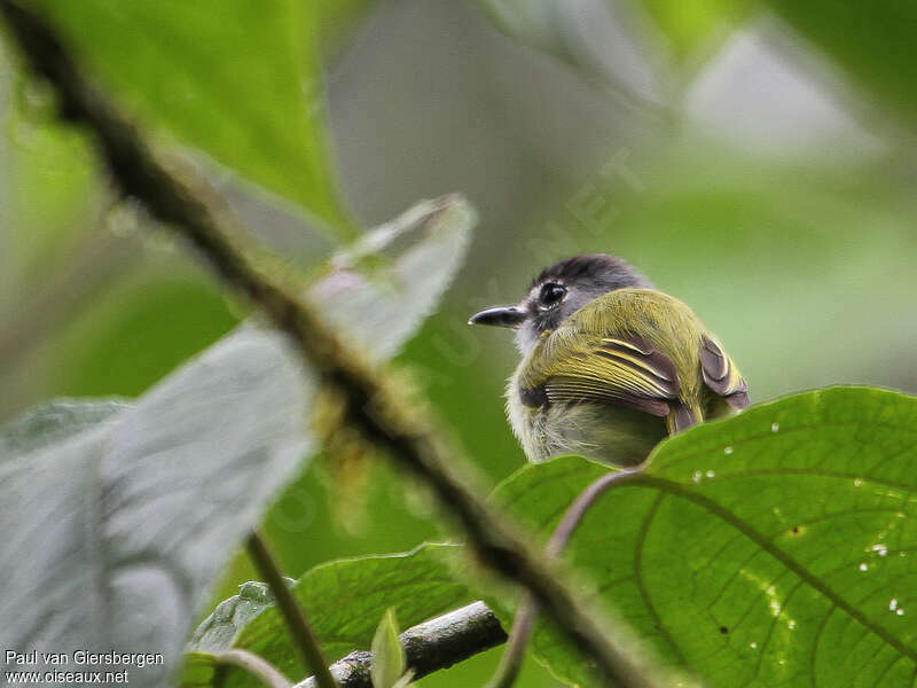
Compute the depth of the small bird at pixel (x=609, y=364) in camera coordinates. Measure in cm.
34.0cm from the camera.

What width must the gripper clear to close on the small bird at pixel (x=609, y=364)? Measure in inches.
About 1.4in.

